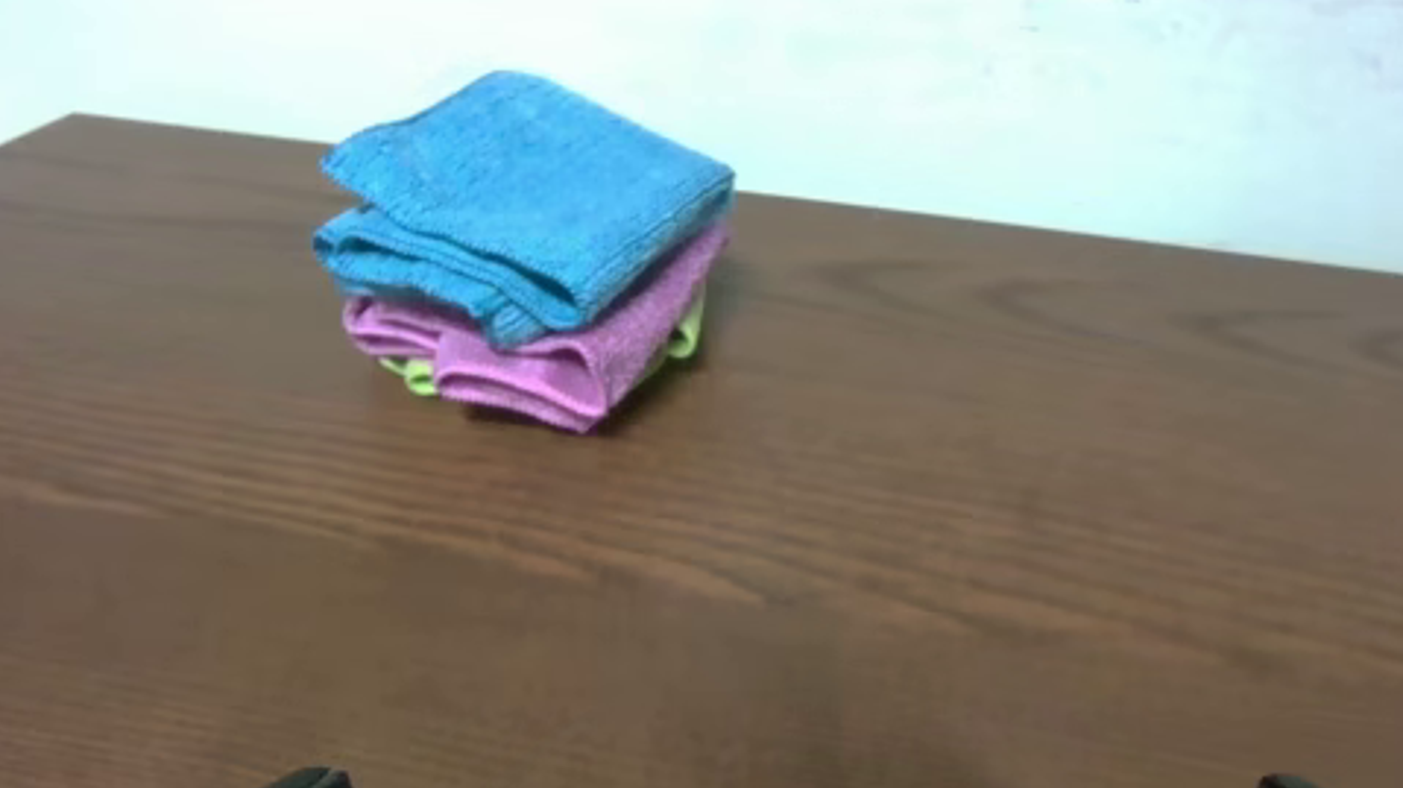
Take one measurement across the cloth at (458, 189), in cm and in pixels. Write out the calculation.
True size ≈ 13.0 cm
Opposite edges: (343, 144), (648, 263)
Apparent size = √((648 − 343)² + (263 − 144)²) = 327 px
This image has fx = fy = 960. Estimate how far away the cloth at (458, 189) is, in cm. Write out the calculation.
Distance = focal length × true size ÷ apparent size = 960 × 13.0 ÷ 327 = 38.2 cm
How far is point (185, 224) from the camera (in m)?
0.517
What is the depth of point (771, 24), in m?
0.567
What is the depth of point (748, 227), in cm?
56.8
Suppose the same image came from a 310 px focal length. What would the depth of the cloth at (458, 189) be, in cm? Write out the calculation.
Distance = focal length × true size ÷ apparent size = 310 × 13.0 ÷ 327 = 12.3 cm
